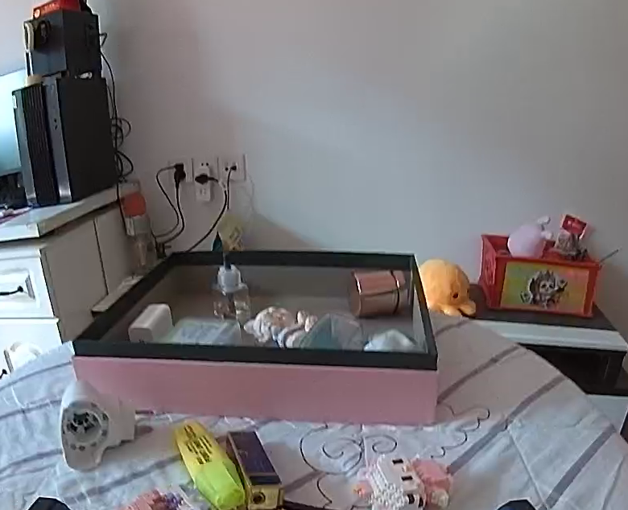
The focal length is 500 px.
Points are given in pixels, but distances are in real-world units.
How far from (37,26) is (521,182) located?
4.807 ft

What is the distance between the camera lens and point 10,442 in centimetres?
30.2

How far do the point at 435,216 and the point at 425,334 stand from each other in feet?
3.732

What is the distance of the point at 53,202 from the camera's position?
1.261 metres

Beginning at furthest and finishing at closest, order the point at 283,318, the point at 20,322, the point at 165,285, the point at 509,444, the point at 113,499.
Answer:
1. the point at 20,322
2. the point at 165,285
3. the point at 283,318
4. the point at 509,444
5. the point at 113,499

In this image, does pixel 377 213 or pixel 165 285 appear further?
pixel 377 213

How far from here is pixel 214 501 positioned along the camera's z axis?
237mm

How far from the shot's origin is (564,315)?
1.256 metres

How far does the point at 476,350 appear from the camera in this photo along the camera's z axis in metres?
0.434

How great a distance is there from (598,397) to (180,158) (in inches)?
54.95

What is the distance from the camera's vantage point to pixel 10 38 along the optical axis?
1.470m

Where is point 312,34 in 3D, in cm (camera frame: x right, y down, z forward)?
(0.6, -66.0, 136.9)

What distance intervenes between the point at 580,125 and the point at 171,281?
1.318 meters

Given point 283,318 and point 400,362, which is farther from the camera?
point 283,318

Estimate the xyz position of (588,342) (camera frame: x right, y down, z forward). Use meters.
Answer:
(0.706, 0.186, 1.119)

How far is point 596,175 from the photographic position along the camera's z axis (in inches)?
53.21

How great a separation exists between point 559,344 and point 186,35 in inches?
53.71

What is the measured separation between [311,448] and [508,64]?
1354mm

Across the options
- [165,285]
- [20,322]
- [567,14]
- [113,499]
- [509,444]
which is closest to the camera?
[113,499]

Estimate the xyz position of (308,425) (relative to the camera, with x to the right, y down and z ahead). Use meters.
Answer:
(-0.003, 0.120, 0.337)

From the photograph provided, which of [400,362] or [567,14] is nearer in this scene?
[400,362]

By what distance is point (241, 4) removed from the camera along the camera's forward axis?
1368 millimetres

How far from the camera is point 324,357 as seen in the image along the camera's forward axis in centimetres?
32.8
